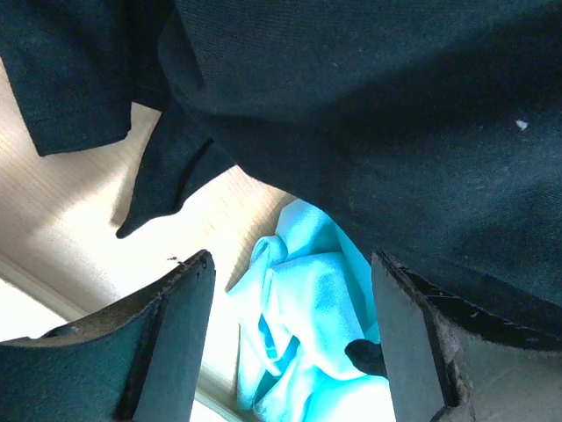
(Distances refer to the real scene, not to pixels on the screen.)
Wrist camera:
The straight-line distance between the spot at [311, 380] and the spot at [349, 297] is 0.060 m.
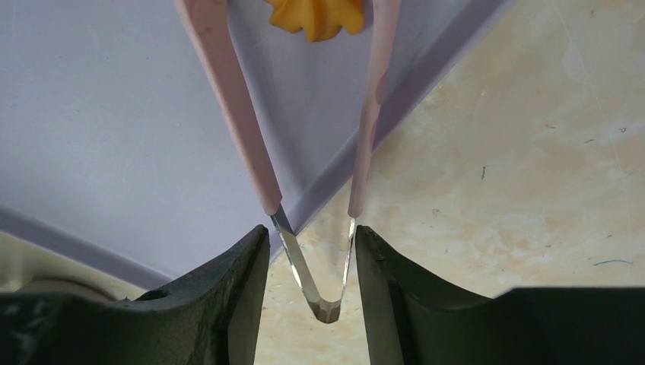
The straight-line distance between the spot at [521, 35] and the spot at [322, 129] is 0.083 m.
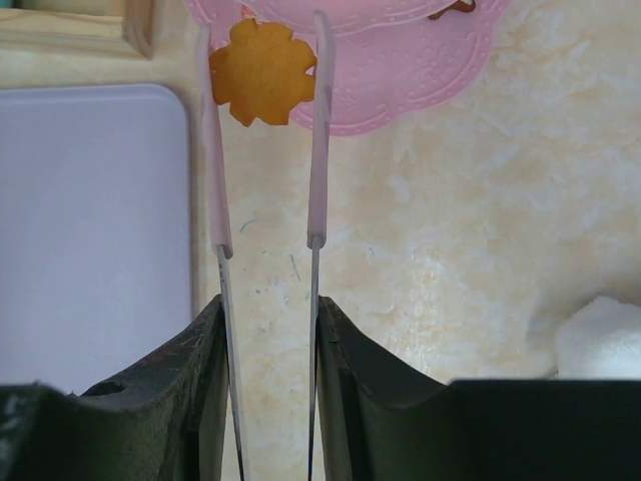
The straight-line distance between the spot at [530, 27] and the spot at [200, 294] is 0.348 m.
